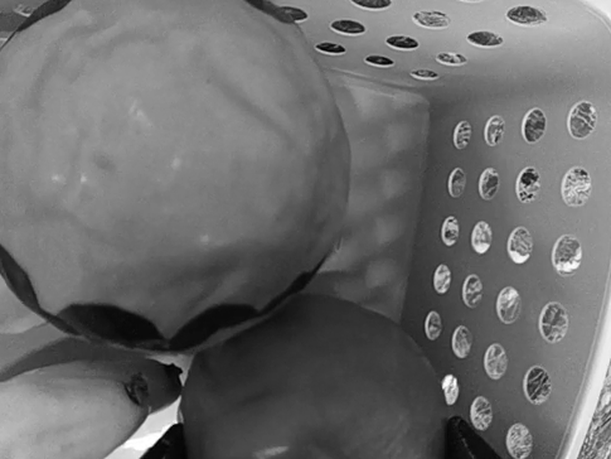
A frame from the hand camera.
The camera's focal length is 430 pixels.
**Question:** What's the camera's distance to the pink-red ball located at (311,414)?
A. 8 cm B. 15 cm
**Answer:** A

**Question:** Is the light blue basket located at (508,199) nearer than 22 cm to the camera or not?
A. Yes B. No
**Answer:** A

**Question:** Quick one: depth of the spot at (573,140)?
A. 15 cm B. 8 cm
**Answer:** B

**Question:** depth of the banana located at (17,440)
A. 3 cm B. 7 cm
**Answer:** B

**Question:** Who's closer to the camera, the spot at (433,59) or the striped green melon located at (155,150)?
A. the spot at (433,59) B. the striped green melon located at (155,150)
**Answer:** B

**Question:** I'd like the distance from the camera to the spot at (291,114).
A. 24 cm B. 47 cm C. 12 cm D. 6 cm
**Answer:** D

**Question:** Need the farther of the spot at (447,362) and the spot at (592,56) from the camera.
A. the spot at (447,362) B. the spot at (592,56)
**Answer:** A

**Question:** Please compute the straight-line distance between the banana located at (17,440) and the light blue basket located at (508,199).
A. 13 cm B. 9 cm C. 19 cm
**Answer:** A

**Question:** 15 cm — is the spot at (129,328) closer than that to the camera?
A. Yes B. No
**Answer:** A

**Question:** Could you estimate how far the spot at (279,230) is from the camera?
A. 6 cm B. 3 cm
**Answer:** A

